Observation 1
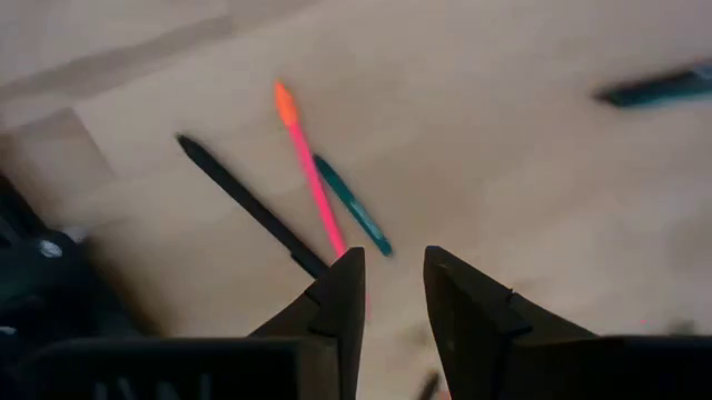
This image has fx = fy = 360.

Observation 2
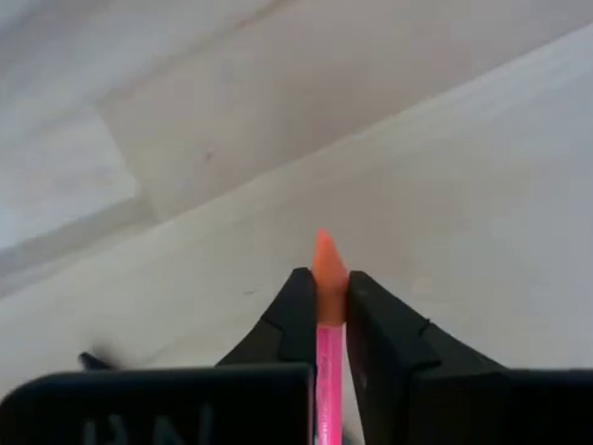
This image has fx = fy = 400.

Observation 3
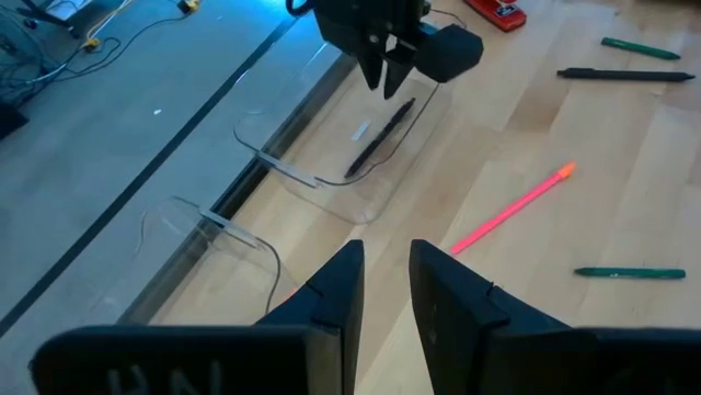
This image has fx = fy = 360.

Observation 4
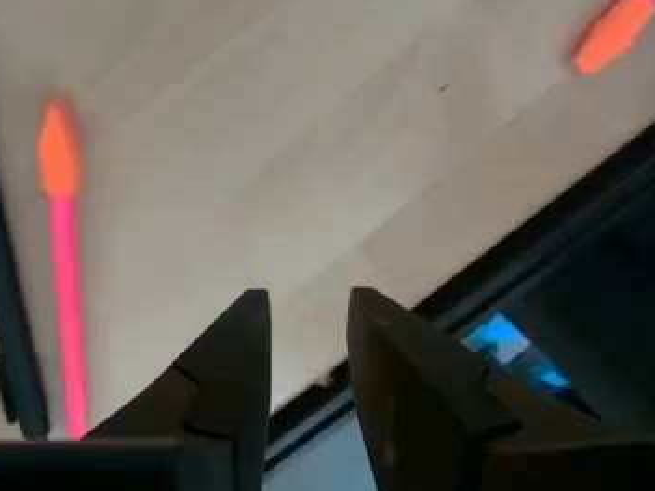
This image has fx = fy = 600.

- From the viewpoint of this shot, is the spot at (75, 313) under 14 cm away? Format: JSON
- {"estimate": false}
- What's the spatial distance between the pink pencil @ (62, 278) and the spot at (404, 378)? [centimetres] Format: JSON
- {"estimate_cm": 13.3}
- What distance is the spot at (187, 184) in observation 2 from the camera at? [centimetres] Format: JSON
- {"estimate_cm": 15.1}
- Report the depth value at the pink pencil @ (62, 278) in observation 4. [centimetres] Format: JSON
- {"estimate_cm": 17.5}
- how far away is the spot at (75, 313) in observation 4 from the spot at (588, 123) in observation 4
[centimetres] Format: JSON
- {"estimate_cm": 18.8}
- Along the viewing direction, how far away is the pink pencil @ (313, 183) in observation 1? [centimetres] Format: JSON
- {"estimate_cm": 24.0}
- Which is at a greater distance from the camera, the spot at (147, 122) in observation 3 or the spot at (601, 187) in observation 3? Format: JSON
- {"estimate": "spot at (147, 122) in observation 3"}
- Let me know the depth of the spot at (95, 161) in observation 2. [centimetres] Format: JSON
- {"estimate_cm": 15.0}
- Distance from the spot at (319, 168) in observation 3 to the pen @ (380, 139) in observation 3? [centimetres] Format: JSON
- {"estimate_cm": 8.9}
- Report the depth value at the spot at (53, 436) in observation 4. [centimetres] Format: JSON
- {"estimate_cm": 21.4}
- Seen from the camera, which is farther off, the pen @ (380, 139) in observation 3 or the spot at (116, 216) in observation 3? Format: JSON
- {"estimate": "spot at (116, 216) in observation 3"}
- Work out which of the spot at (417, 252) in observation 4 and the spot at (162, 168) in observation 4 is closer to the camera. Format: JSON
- {"estimate": "spot at (162, 168) in observation 4"}
